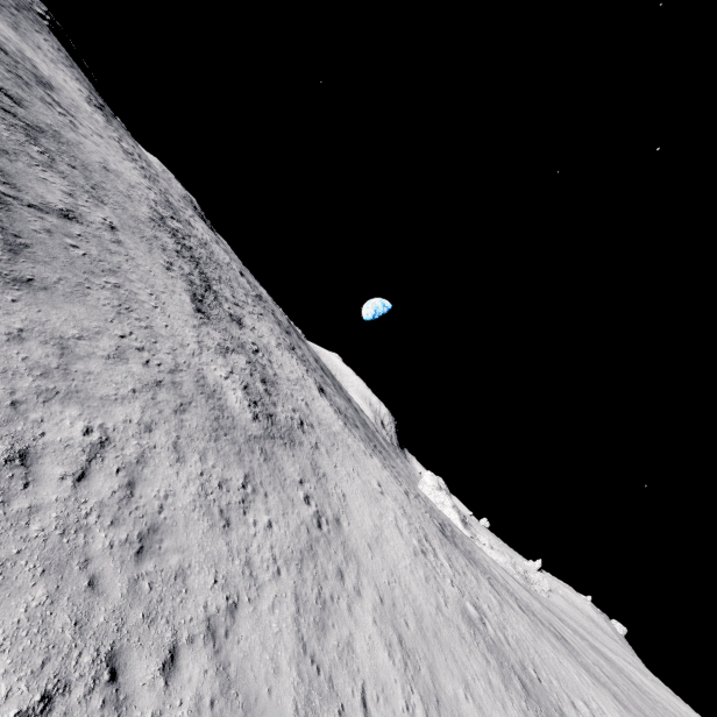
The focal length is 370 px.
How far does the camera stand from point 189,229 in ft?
147

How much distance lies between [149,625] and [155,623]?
12 centimetres

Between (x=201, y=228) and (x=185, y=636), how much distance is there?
6485cm

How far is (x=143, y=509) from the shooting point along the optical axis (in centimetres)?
863

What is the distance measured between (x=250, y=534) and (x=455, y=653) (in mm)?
11157

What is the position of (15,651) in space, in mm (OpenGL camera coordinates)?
(-4846, -4132, -5195)

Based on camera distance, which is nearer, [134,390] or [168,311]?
[134,390]

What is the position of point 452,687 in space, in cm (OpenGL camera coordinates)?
(338, -1192, -1345)

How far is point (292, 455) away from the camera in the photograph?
1802 centimetres

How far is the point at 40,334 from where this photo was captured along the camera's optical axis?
9822mm

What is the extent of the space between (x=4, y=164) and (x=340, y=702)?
21.7 meters

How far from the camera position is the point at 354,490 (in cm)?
2158

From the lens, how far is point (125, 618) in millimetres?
6649

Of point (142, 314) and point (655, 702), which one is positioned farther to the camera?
point (655, 702)

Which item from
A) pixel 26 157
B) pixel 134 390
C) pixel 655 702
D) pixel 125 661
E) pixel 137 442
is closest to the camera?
pixel 125 661

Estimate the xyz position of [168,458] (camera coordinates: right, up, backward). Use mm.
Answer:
(-5452, -2843, -10581)

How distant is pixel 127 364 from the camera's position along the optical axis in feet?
39.9

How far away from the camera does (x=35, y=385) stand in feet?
28.1

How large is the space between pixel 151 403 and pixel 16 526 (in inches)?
226

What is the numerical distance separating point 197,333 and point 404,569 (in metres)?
16.0

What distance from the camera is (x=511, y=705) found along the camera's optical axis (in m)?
15.6

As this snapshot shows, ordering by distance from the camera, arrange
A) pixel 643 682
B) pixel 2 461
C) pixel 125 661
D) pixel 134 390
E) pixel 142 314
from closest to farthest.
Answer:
1. pixel 125 661
2. pixel 2 461
3. pixel 134 390
4. pixel 142 314
5. pixel 643 682
